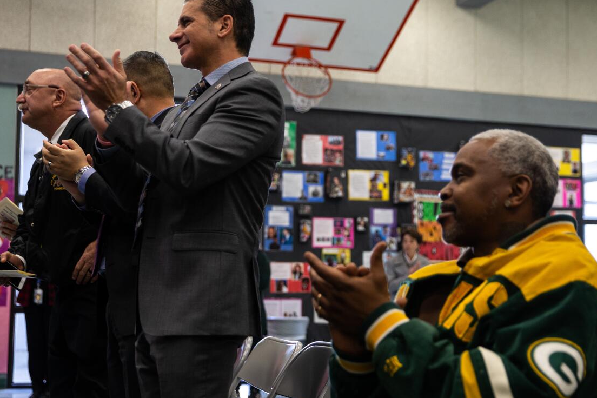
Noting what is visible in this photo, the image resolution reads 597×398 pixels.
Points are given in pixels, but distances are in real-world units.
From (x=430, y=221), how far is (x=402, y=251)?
0.97 m

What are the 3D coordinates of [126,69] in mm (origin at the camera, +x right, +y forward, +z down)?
(-638, 2524, -482)

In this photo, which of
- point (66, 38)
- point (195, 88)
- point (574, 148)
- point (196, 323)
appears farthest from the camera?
point (574, 148)

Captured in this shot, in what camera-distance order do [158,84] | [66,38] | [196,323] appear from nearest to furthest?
1. [196,323]
2. [158,84]
3. [66,38]

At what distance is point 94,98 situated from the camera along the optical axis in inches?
71.6

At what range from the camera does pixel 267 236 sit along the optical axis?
7.50 m

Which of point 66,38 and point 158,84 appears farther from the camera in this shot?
point 66,38

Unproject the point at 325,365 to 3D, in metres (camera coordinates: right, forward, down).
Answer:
(0.10, 2.48, 0.61)

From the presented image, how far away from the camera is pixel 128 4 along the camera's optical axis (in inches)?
284

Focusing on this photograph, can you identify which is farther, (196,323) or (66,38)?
(66,38)

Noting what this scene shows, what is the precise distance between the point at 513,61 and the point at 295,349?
269 inches

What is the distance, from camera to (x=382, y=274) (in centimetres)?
119

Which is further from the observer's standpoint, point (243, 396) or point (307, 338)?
point (307, 338)

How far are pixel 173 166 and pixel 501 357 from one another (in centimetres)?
94

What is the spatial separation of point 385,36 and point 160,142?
502 cm

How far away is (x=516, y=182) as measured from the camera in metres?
1.37

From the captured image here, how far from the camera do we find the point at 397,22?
6252 mm

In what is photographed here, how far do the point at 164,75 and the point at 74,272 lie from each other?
2.85 feet

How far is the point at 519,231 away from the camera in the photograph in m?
1.37

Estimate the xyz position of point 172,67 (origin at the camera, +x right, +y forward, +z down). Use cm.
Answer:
(-135, 730, -142)

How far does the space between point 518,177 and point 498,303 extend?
0.90 feet

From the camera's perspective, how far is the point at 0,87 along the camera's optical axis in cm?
671

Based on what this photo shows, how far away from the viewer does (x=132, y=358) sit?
220 centimetres
